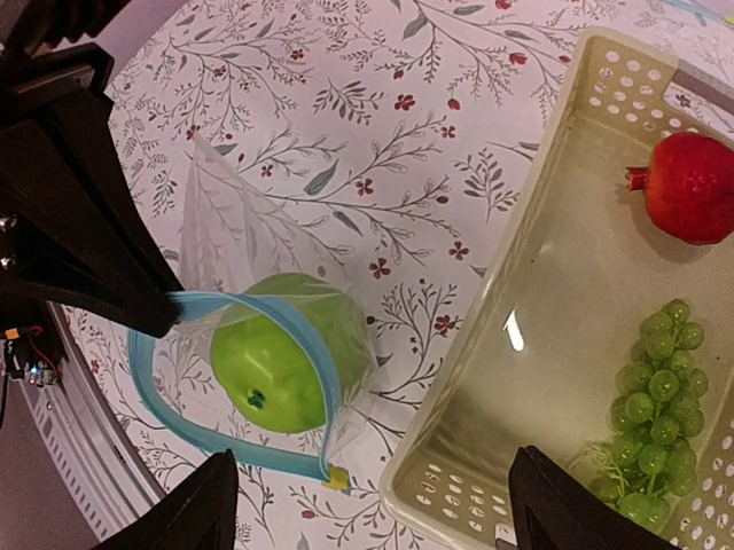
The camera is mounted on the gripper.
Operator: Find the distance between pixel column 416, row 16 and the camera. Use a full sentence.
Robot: Pixel column 416, row 16 sits 12 inches from the camera.
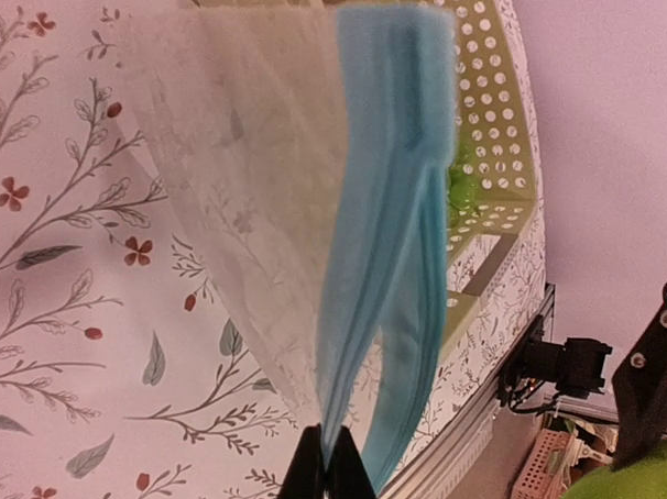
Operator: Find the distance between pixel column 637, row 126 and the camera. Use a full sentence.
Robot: Pixel column 637, row 126 sits 19 inches from the camera.
